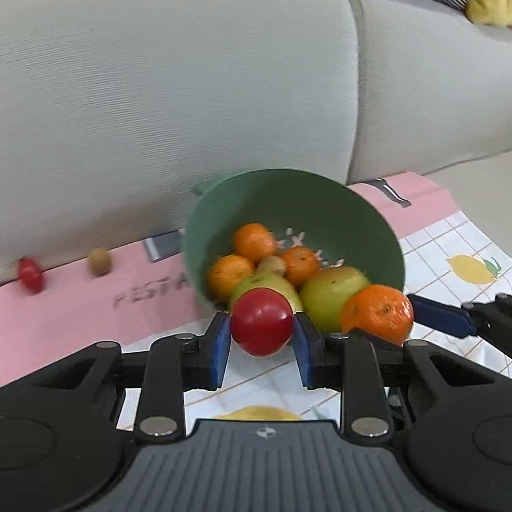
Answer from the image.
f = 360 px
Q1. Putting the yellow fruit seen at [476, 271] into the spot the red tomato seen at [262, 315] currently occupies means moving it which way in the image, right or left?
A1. left

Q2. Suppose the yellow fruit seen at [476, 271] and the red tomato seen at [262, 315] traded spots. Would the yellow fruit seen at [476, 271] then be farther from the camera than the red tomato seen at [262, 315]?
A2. no

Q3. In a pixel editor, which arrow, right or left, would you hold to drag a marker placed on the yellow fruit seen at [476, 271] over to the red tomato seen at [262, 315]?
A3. left

